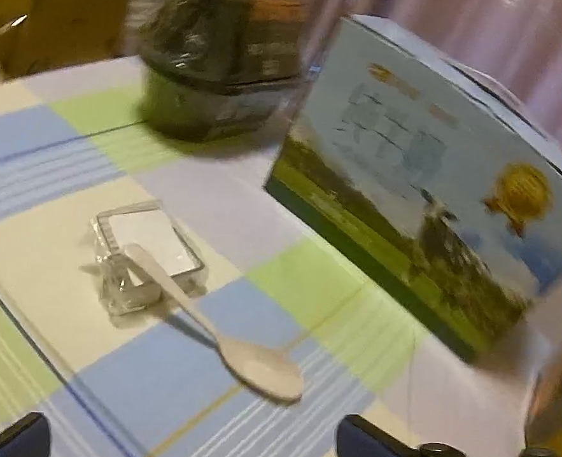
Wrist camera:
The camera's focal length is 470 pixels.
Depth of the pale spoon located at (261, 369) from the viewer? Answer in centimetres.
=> Around 31.9cm
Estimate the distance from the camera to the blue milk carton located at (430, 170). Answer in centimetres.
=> Around 38.9cm
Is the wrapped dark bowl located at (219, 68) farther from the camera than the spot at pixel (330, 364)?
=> Yes
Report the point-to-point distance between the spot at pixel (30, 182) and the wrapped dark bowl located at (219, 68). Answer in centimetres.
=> Around 20.3cm
